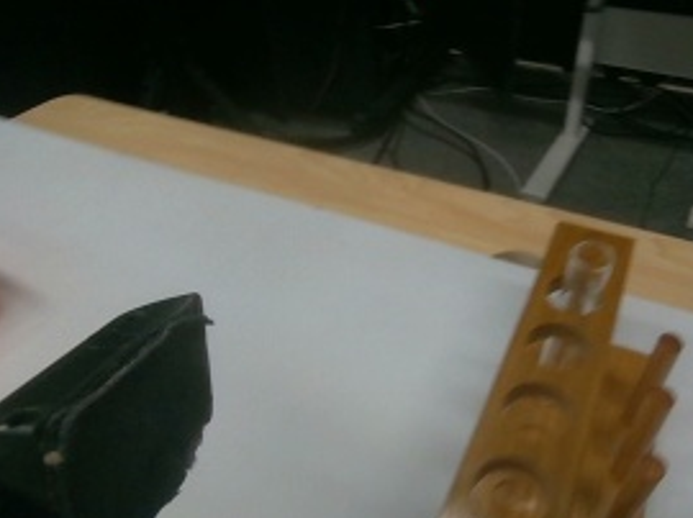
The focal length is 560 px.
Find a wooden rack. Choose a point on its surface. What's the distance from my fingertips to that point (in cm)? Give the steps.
Where the fingertips would meet: at (458, 329), depth ≈ 11.2 cm
Wooden rack: at (540, 414), depth ≈ 18.4 cm
Forward = object depth - fingertip depth = 18.4 - 11.2 = 7.2 cm
Right of the fingertips ≈ 3.3 cm
Down from the fingertips ≈ 3.3 cm
Straight-line distance = √(forward² + right² + down²) = √(7.2² + 3.3² + 3.3²) = 8.6 cm
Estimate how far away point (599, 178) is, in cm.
155.6
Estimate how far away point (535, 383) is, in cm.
18.9
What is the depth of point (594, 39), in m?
1.469
